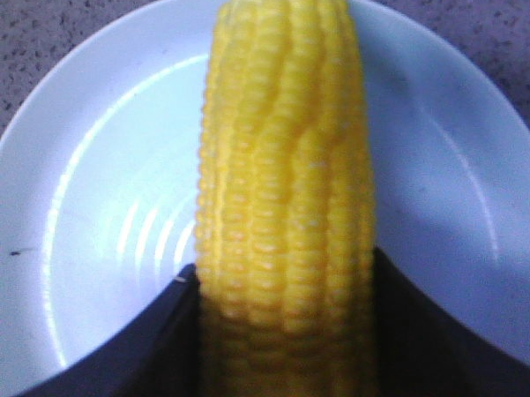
<question>To reach the plate seen at <99, 172>, which is stationary, would the corn move closer to the camera or farther from the camera?
(A) farther
(B) closer</question>
<answer>A</answer>
<question>If the gripper wants to steer clear of the plate seen at <99, 172>, which way should it move laterally?
(A) left
(B) right</question>
<answer>B</answer>
<question>Tell me whether the plate seen at <99, 172> is left or right of the corn in the image.
(A) left
(B) right</question>
<answer>A</answer>
